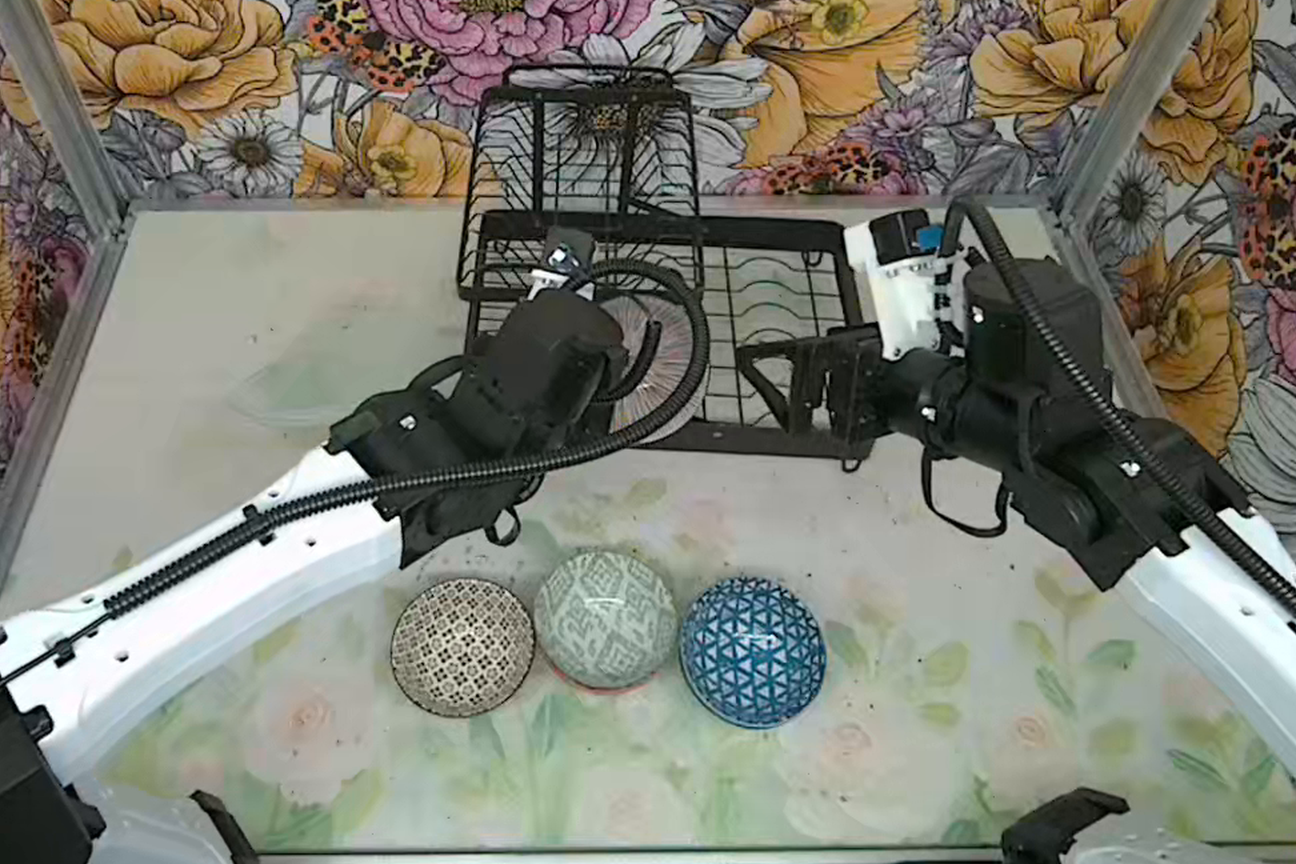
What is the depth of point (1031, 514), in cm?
53.8
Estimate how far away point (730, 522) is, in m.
0.972
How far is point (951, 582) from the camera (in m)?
0.932
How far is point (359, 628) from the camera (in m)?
0.903
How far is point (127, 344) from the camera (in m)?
1.114
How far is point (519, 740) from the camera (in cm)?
84.4
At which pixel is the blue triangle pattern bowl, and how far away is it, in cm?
(752, 654), 85.6 cm
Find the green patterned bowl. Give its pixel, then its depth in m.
(606, 620), 0.880 m
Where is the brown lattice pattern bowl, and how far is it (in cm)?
(463, 647), 87.9 cm
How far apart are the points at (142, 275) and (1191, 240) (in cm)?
116.2
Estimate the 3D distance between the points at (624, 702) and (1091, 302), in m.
0.527
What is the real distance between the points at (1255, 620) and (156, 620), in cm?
49.5
